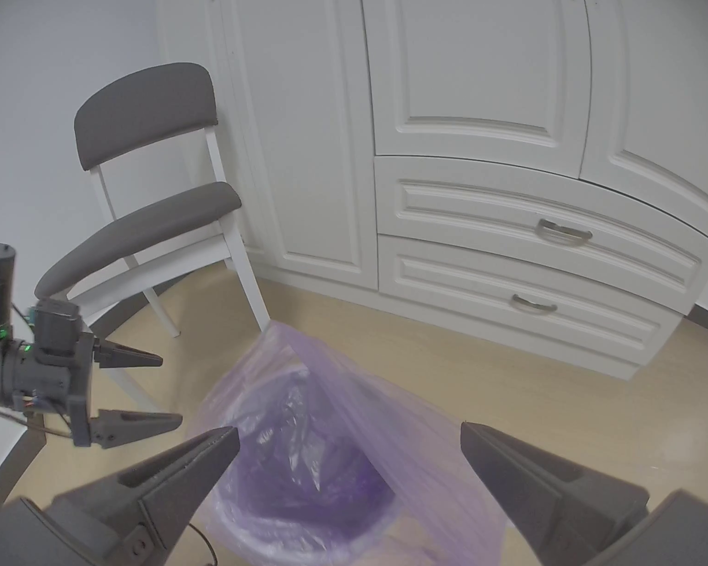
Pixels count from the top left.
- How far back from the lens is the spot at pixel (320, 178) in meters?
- 0.578 m
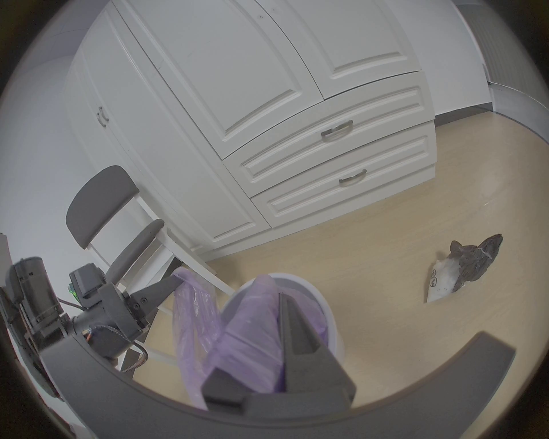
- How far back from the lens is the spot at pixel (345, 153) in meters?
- 0.447 m
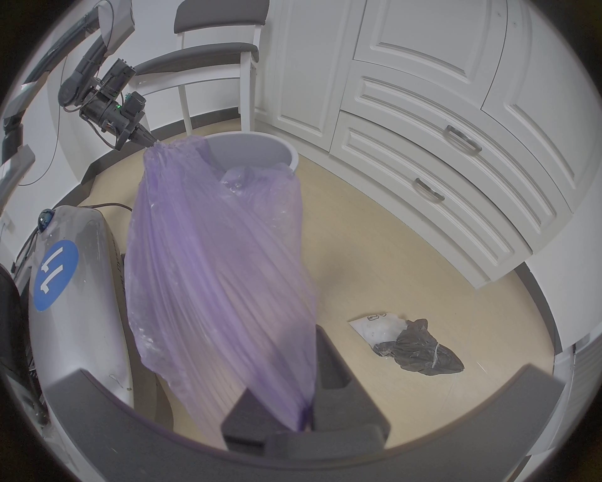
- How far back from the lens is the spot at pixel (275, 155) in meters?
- 0.289 m
